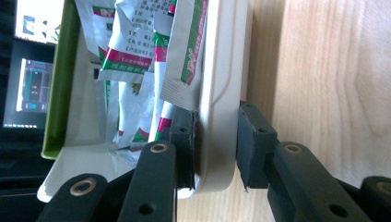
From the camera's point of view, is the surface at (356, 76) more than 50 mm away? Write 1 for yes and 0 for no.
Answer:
1
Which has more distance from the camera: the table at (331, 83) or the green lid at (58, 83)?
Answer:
green lid
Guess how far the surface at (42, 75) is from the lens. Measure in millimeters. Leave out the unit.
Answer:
1414
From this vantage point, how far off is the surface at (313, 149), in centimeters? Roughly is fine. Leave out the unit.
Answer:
10
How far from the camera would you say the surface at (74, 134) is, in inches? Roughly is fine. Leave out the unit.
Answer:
7
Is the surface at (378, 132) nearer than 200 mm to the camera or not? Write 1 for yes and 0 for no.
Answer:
1
